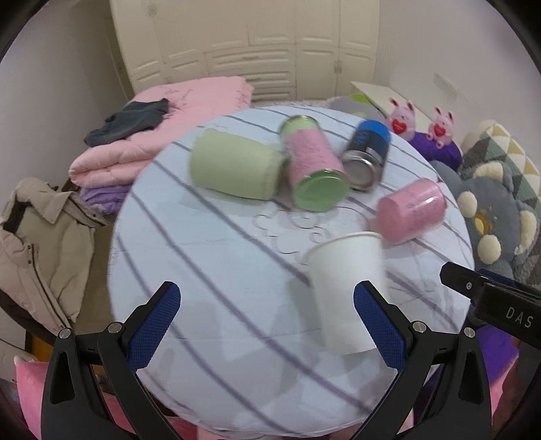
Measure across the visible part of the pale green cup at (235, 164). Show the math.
Real size: about 7.3 cm
Endpoints: (228, 194), (243, 137)
Apparent size = sqrt((243 - 228)^2 + (194 - 137)^2) = 59 px
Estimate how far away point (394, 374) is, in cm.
12.7
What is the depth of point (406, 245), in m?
0.21
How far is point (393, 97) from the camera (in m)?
1.14
